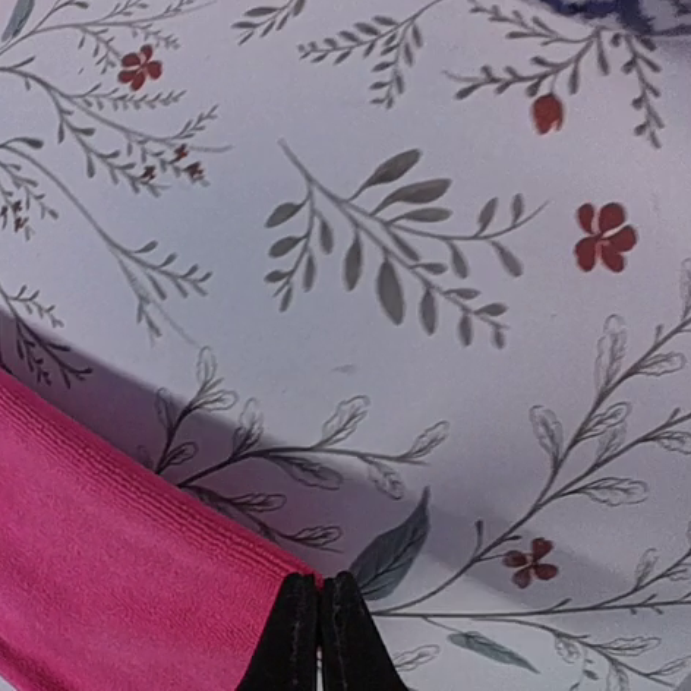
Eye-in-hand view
### how far away is the pink towel at 5,516 from the camera in this shot
A) 8.1 cm
B) 12.7 cm
B) 12.7 cm

### Relative to the gripper, how far over to the left or right is the pink towel at 5,516?
A) right by 9.6 cm
B) left by 9.6 cm
B) left by 9.6 cm

